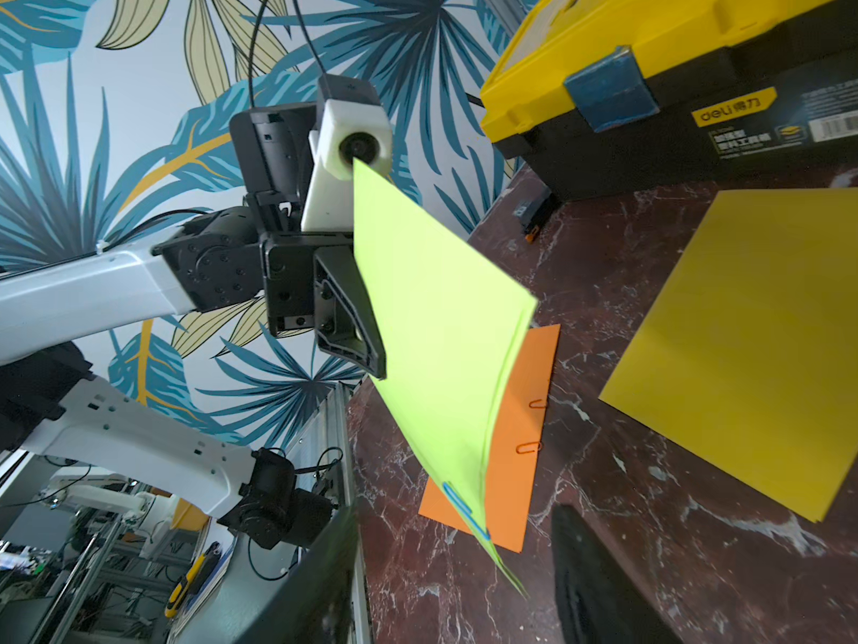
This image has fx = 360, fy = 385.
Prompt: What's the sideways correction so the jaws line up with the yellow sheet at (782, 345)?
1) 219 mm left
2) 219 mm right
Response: 2

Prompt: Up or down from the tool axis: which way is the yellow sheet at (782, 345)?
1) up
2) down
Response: 2

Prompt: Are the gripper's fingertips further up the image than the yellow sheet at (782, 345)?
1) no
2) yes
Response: 1

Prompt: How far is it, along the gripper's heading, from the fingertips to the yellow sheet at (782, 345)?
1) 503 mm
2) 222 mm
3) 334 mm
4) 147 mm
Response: 4

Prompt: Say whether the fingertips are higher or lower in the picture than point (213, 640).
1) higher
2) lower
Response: 1

